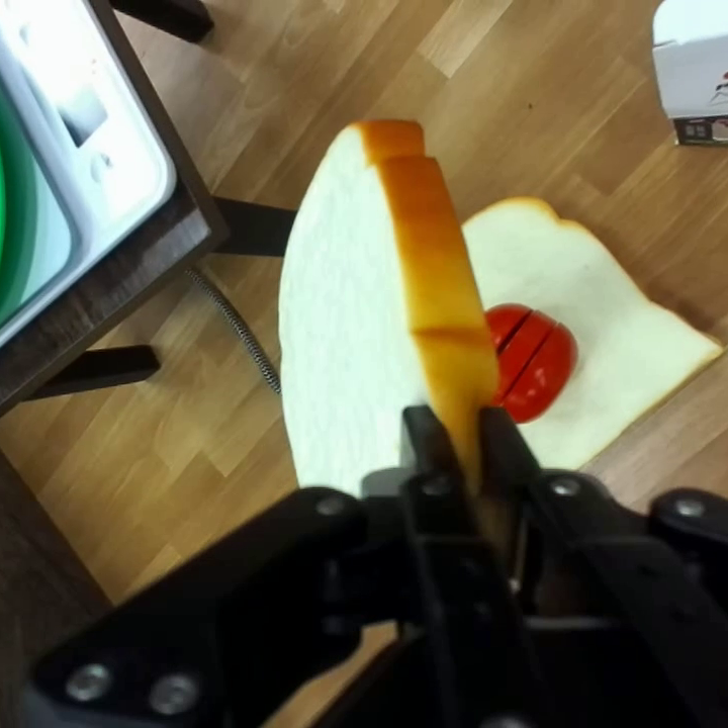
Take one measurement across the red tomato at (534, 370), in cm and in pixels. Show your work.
Actual size ≈ 5.0 cm
Edges: (529, 309), (539, 416)
Size in pixels = √((539 − 529)² + (416 − 309)²) = 107 px
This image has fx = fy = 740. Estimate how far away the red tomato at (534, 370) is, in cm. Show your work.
Distance = focal length × actual size / size in pixels = 740 × 5.0 / 107 = 34.6 cm
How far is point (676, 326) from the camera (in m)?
0.347
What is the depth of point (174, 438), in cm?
53.0
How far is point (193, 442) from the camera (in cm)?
52.1
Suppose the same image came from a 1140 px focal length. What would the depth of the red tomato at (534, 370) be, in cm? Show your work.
Distance = focal length × actual size / size in pixels = 1140 × 5.0 / 107 = 53.3 cm
